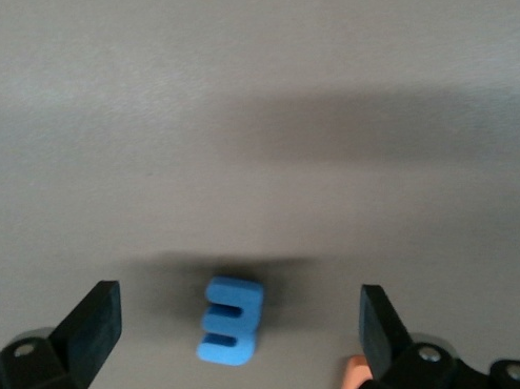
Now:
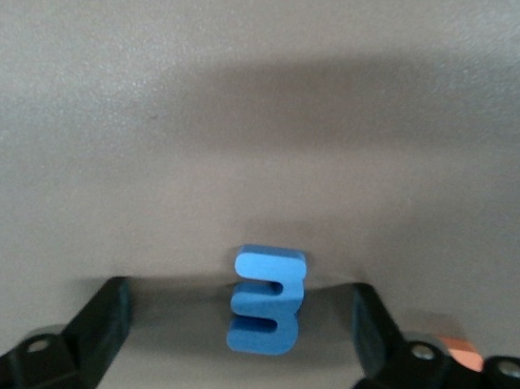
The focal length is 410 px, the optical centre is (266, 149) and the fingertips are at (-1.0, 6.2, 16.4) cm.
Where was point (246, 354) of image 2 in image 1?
[213, 363]
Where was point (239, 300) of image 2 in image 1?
[208, 320]
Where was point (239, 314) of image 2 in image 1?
[208, 332]
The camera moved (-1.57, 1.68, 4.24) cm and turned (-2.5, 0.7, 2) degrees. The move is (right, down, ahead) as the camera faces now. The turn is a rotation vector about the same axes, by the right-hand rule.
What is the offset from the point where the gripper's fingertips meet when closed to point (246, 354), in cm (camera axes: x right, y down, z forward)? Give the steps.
In image 1: (213, 363)
Lens distortion: small
Without the rotation = (213, 363) rotated by (2.5, -0.7, -2) degrees = (216, 343)
Parallax in x = 216 - 246 = -30 px
Pixels from centre = 216 - 266 = -50 px
Depth = (focal length * move right - pixels from centre * move ahead) / parallax = (410 * (-1.57) - (-50) * 4.24) / (-30) = (-643.7 - (-212)) / (-30) = -431.7 / (-30) = 14.4 cm
Right of the camera = (x - centre x) * depth / focal length = (246 - 266) * 14.4 / 410 = -0.7 cm
Down from the camera = (y - centre y) * depth / focal length = (354 - 149) * 14.4 / 410 = 7.2 cm
From the fingertips = (right, down, depth) - fingertips = (-0.7, 7.2, 14.4) - (-1.0, 6.2, 16.4) = (0.3, 1.0, -2.0) cm
Between the fingers? yes
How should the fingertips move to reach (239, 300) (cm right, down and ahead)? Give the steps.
In image 1: (208, 320)
Lens distortion: small
Without the rotation = (208, 320) rotated by (2.5, -0.7, -2) degrees = (210, 302)
Parallax in x = 210 - 239 = -29 px
Pixels from centre = 210 - 266 = -56 px
Depth = (focal length * move right - pixels from centre * move ahead) / parallax = (410 * (-1.57) - (-56) * 4.24) / (-29) = (-643.7 - (-237.44)) / (-29) = -406.26 / (-29) = 14.0 cm
Right of the camera = (x - centre x) * depth / focal length = (239 - 266) * 14.0 / 410 = -0.9 cm
Down from the camera = (y - centre y) * depth / focal length = (300 - 149) * 14.0 / 410 = 5.2 cm
From the fingertips = (right, down, depth) - fingertips = (-0.9, 5.2, 14.0) - (-1.0, 6.2, 16.4) = (0.1, -1.0, -2.4) cm
Between the fingers? maybe
